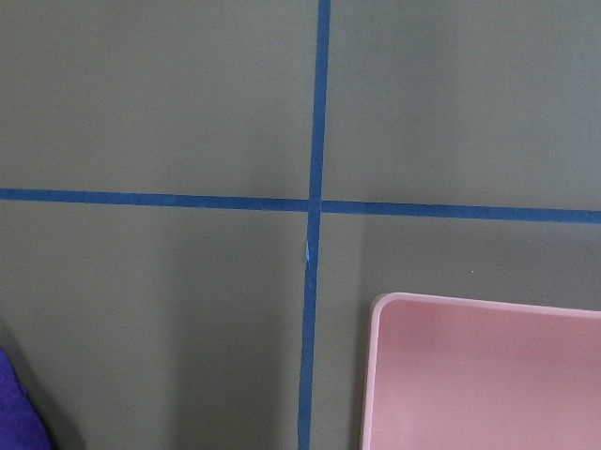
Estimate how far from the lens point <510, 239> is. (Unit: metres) about 0.344 m
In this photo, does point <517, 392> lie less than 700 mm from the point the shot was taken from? yep
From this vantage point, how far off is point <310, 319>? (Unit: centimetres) about 35.0 cm
